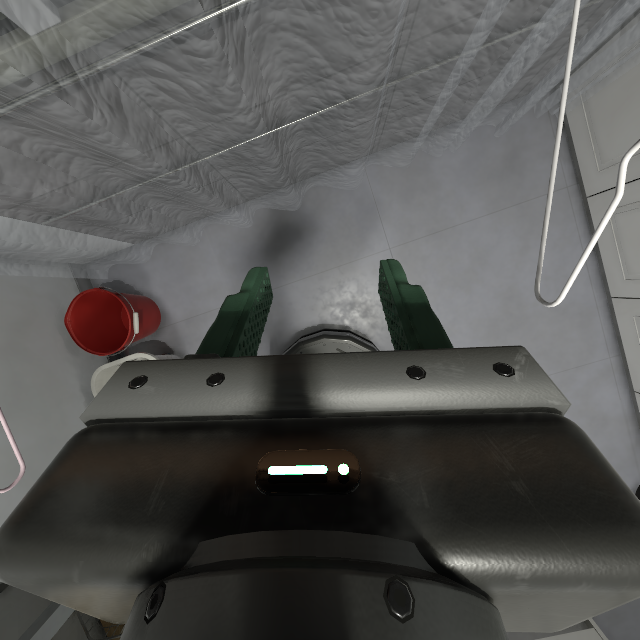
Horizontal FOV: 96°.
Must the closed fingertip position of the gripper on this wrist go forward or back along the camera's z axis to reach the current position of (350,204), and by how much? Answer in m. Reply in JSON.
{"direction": "forward", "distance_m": 1.163}

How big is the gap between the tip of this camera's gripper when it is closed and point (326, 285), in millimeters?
1220

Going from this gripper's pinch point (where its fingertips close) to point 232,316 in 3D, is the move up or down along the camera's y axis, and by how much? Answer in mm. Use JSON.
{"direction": "down", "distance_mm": 22}

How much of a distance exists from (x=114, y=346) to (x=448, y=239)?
1.58m

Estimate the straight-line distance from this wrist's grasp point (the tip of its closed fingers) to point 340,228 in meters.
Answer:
1.25

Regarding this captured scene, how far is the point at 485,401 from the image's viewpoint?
0.206 ft

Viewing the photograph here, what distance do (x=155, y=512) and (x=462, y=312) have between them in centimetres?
147.4

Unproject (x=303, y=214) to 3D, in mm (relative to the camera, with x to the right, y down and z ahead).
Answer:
(-77, -491, 1344)

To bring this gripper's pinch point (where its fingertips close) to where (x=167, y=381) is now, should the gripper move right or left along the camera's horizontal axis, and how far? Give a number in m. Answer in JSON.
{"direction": "left", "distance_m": 0.042}

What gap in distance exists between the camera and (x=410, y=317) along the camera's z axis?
11.0cm

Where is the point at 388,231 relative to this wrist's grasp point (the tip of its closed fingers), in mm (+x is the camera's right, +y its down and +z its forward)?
(313, -384, 1166)

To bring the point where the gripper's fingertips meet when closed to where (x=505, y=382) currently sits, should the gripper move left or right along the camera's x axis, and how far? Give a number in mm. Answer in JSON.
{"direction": "right", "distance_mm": 40}

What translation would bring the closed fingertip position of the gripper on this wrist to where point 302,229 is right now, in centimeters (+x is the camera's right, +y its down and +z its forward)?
(-8.4, -40.1, 119.0)

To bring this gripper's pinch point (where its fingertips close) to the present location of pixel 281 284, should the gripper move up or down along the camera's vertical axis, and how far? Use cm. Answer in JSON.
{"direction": "up", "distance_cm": 14.8}

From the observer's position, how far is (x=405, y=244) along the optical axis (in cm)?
133.0

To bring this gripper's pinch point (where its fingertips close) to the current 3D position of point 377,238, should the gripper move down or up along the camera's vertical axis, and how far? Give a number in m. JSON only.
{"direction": "up", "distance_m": 0.354}

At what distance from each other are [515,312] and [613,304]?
0.38m

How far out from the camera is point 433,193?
51.07 inches

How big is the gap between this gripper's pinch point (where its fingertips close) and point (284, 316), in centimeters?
125.4

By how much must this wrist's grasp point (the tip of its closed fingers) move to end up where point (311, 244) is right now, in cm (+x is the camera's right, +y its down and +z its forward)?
(-4.2, -33.2, 119.5)
